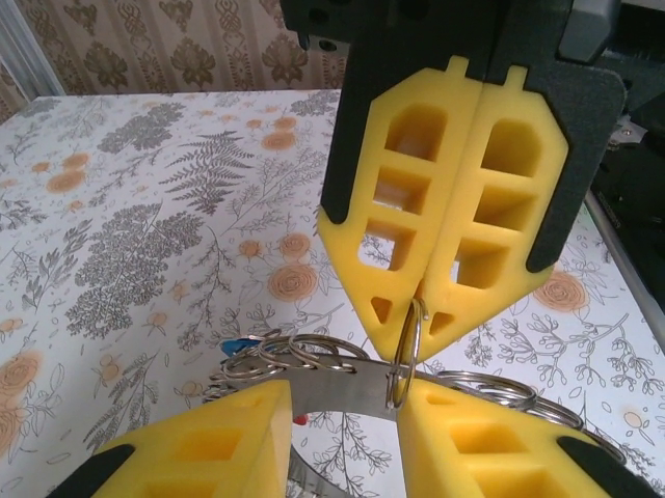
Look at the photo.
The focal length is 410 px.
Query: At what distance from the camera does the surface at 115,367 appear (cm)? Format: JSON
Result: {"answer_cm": 27.9}
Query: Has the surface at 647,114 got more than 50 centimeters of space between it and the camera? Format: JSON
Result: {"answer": false}
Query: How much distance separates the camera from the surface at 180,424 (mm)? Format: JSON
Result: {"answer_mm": 71}
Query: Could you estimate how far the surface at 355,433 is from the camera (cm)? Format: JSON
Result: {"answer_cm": 23.9}
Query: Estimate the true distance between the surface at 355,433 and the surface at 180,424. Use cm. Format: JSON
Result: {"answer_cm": 19.0}
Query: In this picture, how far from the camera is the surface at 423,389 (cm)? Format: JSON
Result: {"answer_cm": 8.2}
